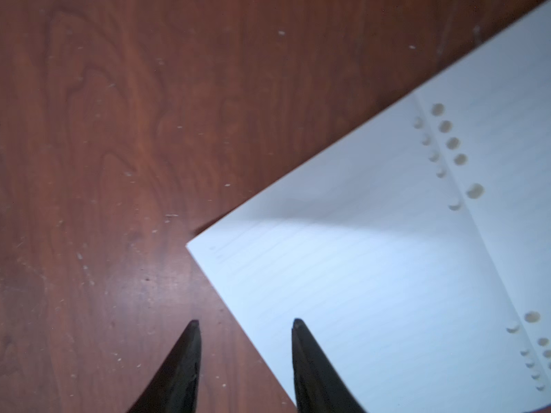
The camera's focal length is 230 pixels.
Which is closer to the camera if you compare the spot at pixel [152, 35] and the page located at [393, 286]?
spot at pixel [152, 35]
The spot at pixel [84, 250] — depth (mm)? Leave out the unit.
140
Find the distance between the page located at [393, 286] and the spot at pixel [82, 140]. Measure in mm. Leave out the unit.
207
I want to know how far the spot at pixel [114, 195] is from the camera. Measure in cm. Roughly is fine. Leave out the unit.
13
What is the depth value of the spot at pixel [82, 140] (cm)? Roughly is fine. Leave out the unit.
13
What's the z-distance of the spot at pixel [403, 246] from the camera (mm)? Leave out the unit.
148
